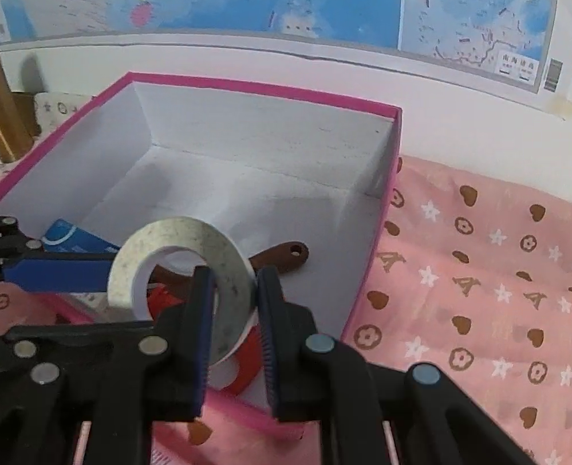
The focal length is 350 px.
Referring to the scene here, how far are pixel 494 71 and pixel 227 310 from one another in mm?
273

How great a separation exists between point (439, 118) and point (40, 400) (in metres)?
0.327

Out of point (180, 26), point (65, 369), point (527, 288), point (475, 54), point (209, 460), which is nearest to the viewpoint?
point (65, 369)

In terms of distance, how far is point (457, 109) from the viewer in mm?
271

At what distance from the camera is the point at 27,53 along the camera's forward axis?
0.422 metres

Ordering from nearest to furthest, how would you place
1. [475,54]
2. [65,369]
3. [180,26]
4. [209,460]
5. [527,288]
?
[65,369]
[209,460]
[475,54]
[527,288]
[180,26]

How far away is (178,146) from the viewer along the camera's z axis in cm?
39.4

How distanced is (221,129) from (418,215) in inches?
8.50

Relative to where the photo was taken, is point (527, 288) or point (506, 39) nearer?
point (506, 39)

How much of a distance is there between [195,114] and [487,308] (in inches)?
13.43

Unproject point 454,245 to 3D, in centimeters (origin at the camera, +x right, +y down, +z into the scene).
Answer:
(16.7, 1.7, 32.0)

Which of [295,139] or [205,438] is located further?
[295,139]

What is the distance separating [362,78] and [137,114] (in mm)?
253

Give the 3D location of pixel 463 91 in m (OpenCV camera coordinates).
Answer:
(0.156, -0.113, 0.257)

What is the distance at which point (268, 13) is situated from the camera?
0.269 m

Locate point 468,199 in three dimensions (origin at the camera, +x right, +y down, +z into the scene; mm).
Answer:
(170, -25, 294)

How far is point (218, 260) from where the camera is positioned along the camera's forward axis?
120 mm

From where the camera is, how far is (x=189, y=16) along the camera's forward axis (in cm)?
29.5

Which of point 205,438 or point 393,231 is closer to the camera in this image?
point 205,438

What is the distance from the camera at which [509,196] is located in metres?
0.282

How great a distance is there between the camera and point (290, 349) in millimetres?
84

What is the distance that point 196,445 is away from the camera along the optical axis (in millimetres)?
205

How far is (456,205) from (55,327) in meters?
0.319
